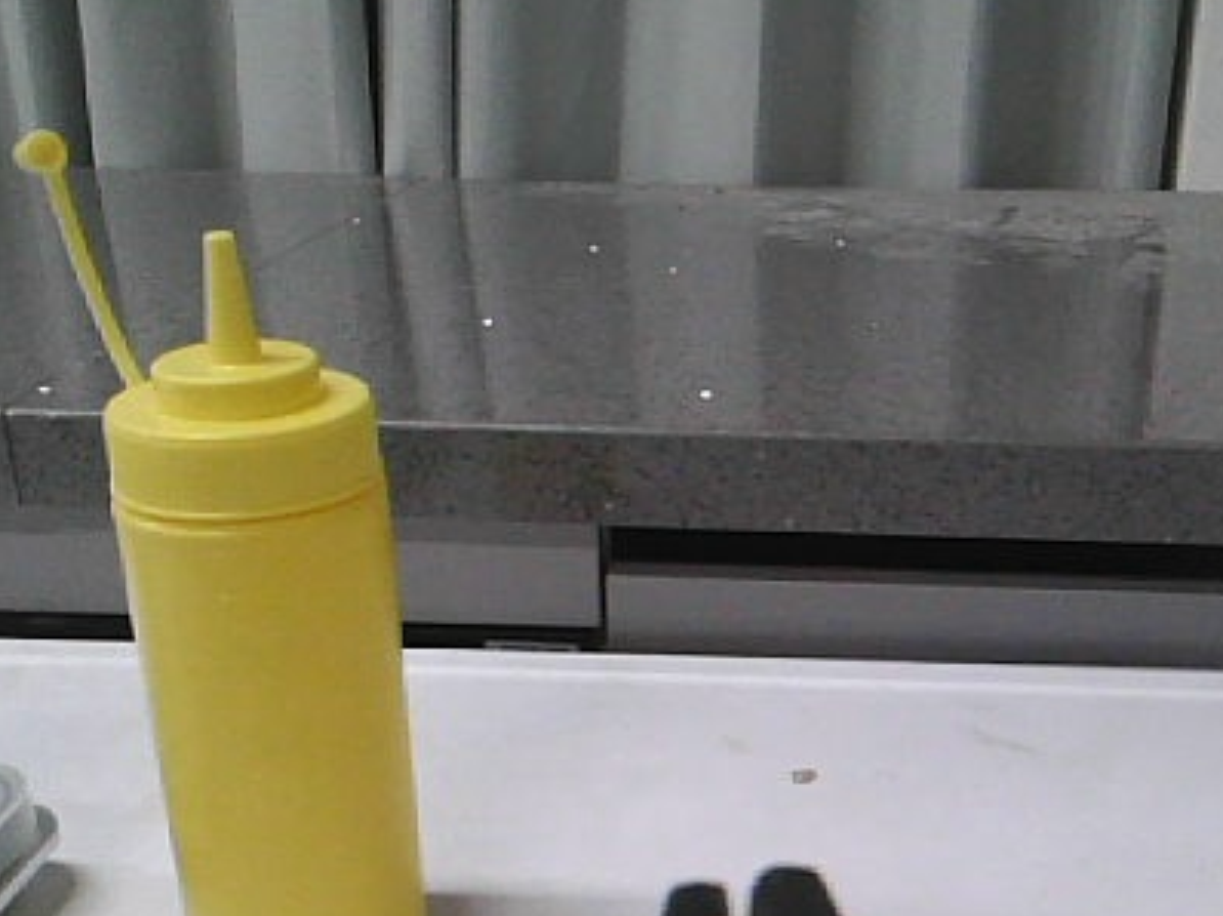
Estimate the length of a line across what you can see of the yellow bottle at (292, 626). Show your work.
Real size ≈ 6.0 cm
Endpoints: (139, 648), (398, 611)
Size in pixels = sqrt((398 - 139)^2 + (648 - 611)^2) = 262 px
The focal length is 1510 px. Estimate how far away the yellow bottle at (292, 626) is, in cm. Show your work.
Distance = focal length * real size / size in pixels = 1510 * 6.0 / 262 = 34.6 cm
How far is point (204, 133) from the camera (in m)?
1.179
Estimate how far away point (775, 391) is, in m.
0.621
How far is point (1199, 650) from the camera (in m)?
0.610
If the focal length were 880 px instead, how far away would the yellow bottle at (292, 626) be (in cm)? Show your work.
Distance = focal length * real size / size in pixels = 880 * 6.0 / 262 = 20.2 cm
